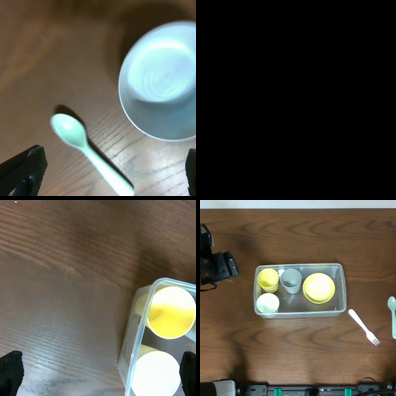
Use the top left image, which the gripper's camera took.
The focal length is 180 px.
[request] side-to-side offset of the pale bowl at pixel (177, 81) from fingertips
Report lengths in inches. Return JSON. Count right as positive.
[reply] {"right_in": 3.1}
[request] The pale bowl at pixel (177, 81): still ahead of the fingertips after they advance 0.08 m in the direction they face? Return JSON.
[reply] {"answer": true}
